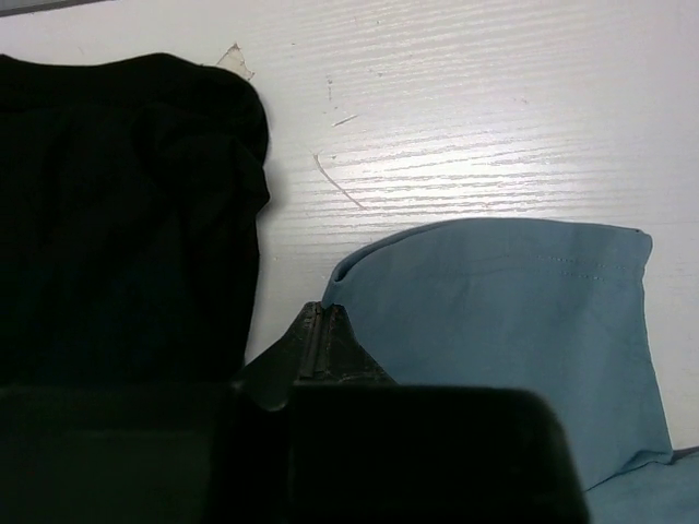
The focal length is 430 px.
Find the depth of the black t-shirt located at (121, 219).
approximately 207 mm
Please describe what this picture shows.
A dark gripper is positioned over a pale wood-grain surface, with black fabric on the left and blue-grey fabric on the right.
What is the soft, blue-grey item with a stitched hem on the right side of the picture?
A piece of fabric or a garment
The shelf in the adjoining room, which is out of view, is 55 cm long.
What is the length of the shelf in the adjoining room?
55 cm
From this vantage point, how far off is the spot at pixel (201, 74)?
approximately 215 mm
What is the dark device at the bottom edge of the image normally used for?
Grasping and holding objects
